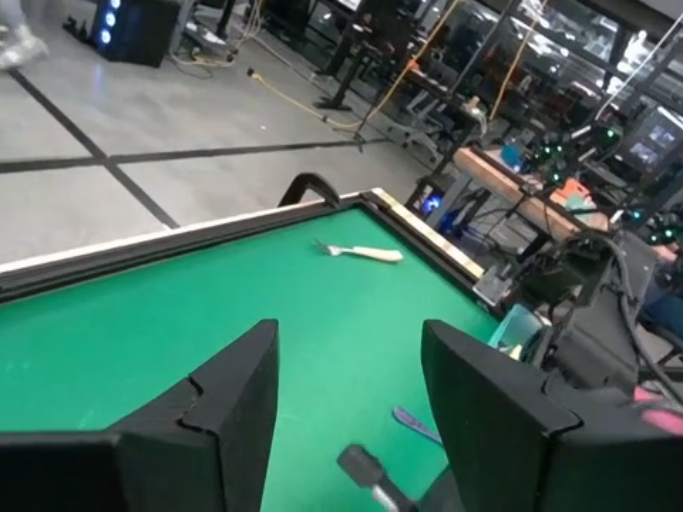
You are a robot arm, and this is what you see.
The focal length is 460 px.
Operator: how far is the spot at pixel (615, 66) from the spot at pixel (318, 90) in real life
Robot: 276 cm.
Operator: From where this photo was taken, how far away is the spot at pixel (313, 66)?
Robot: 540 cm.
Operator: Okay, the spot at pixel (175, 36) versus the spot at pixel (319, 40): which one's closer to the camera?
Robot: The spot at pixel (175, 36).
